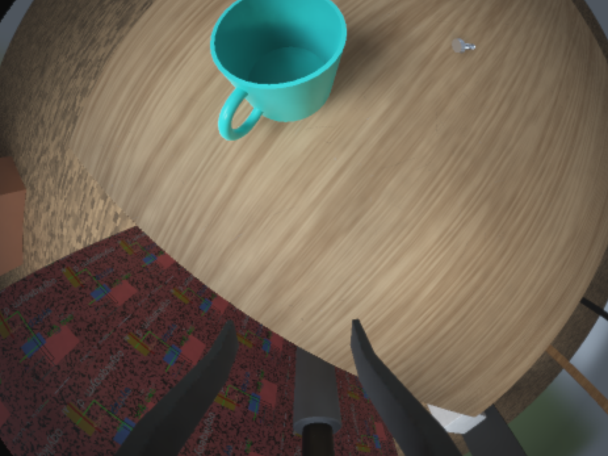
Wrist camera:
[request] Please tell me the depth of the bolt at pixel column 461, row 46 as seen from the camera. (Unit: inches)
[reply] 6.7
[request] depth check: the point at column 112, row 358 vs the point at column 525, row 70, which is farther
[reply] point at column 112, row 358
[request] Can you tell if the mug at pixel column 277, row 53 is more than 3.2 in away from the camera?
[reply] yes
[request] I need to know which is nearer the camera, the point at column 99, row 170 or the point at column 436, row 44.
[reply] point at column 436, row 44
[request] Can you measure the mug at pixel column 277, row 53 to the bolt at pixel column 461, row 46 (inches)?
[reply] 8.5
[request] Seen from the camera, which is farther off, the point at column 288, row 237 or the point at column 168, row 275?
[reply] point at column 168, row 275
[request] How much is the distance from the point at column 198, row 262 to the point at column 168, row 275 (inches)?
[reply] 17.5
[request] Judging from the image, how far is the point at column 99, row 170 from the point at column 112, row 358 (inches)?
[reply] 13.2
